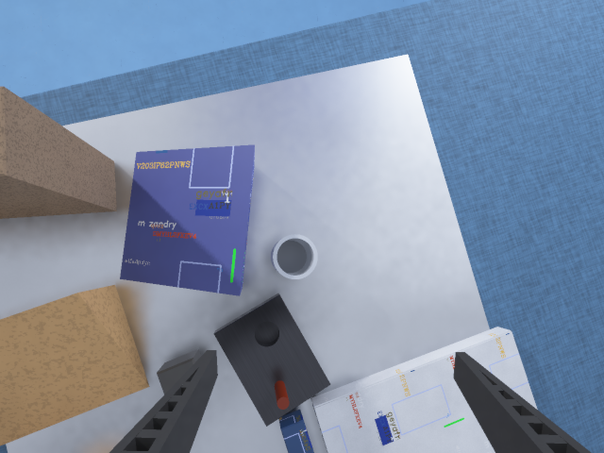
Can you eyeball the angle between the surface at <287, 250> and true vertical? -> 90°
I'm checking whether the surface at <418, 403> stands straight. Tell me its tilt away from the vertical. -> 90°
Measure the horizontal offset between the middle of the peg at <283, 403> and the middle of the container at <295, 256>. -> 10.0 cm
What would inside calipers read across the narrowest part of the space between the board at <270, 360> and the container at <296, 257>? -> 1.5 cm
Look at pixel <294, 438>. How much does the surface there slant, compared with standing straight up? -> 90°
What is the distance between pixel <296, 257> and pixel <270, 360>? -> 8.2 cm
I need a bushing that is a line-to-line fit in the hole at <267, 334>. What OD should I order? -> 1.9 cm
